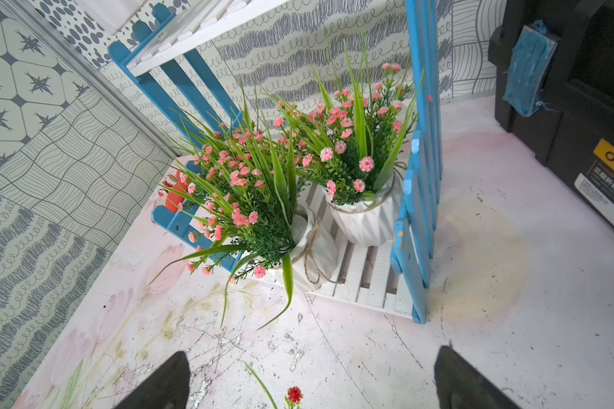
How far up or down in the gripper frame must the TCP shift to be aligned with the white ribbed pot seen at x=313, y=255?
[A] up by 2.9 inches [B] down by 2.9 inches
B
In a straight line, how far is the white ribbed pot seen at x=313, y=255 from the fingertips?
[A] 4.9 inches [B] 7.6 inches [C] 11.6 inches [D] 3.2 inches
B
